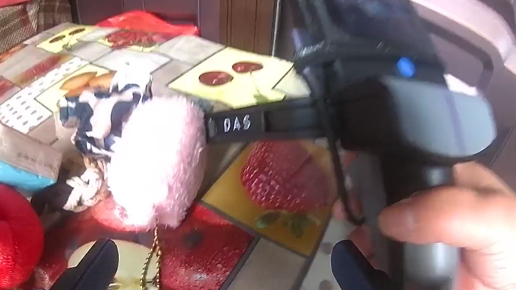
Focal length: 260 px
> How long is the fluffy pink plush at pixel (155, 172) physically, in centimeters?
Around 8.1 centimeters long.
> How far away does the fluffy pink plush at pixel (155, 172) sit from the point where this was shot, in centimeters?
13.6 centimeters or so.
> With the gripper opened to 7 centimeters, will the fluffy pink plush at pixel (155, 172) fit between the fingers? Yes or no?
yes
